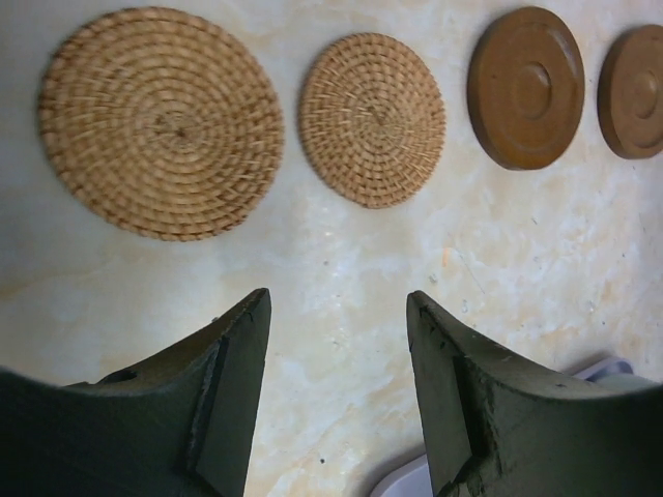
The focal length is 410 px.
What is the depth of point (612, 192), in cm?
35.6
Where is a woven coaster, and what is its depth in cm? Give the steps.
Location: (162, 121)
Endpoints: (112, 221), (210, 24)
Span in pixels = sqrt((210 - 112)^2 + (221 - 24)^2) = 220 px
True span: about 10.5 cm
Distance from the camera = focal length * true span / span in pixels = 410 * 10.5 / 220 = 19.6 cm
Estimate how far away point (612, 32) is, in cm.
32.6
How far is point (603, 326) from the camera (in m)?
0.377
